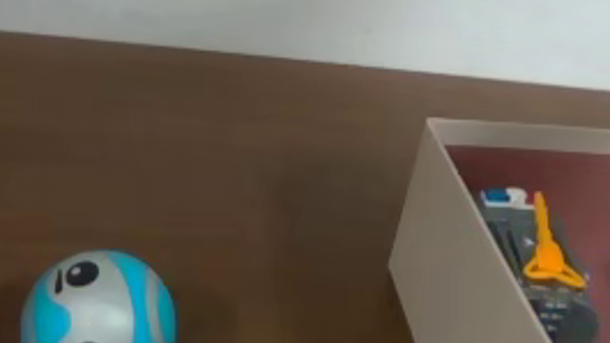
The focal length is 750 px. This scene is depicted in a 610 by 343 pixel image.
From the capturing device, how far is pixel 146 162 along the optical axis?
1.525 ft

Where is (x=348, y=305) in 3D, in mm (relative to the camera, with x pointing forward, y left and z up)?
(379, -22, -67)

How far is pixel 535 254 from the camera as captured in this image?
0.327 metres

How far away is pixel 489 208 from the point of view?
1.156ft

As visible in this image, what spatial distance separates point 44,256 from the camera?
37.6 centimetres

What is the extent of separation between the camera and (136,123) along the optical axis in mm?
502

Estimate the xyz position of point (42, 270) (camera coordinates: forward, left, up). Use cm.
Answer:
(36.8, 12.8, -4.8)

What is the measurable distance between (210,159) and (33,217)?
0.386 feet

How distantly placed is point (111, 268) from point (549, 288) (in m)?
0.184

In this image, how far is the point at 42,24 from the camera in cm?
59.9

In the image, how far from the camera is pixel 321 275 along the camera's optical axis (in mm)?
396

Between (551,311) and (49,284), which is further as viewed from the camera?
(551,311)

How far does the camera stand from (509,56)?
0.653 metres

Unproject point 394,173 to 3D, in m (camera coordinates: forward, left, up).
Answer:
(0.496, -0.059, -0.001)

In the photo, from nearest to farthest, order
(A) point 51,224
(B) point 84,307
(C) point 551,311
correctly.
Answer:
(B) point 84,307 < (C) point 551,311 < (A) point 51,224

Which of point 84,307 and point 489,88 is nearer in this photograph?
point 84,307

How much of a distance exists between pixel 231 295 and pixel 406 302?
88 millimetres

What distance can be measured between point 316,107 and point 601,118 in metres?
0.249

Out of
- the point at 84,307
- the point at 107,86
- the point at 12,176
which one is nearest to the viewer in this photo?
the point at 84,307

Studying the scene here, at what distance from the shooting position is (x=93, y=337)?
0.272 meters

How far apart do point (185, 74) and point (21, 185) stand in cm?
18.5

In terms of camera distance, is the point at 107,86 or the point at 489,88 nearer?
the point at 107,86
